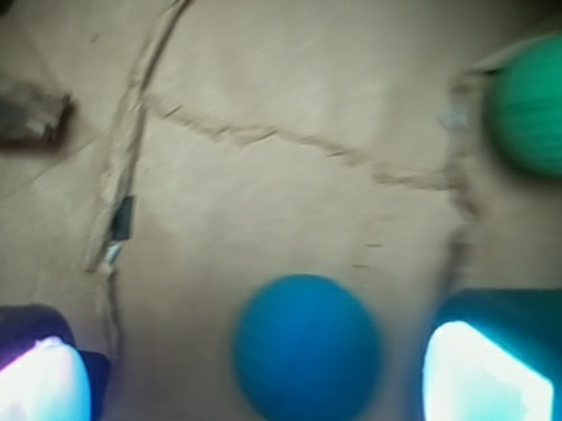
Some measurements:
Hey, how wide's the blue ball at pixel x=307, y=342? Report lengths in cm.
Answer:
3.9 cm
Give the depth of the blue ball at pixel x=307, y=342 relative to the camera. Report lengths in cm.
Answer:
10.8 cm
